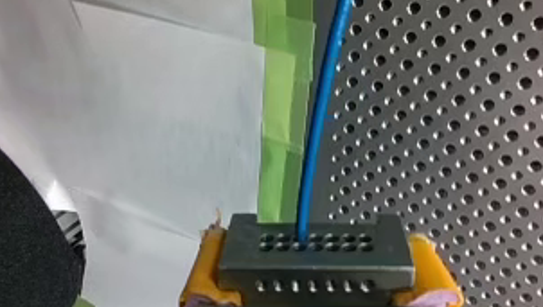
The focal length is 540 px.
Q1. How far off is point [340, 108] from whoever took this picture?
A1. 42.6cm

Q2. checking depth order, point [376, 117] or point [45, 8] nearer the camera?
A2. point [376, 117]

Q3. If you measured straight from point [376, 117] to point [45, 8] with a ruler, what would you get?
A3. 32.9cm

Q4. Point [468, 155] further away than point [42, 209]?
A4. no

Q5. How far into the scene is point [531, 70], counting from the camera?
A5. 35.1cm

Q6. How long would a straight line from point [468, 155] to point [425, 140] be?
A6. 3.4cm

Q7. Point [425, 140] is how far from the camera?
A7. 41.2cm

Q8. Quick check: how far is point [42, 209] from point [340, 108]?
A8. 44.1cm

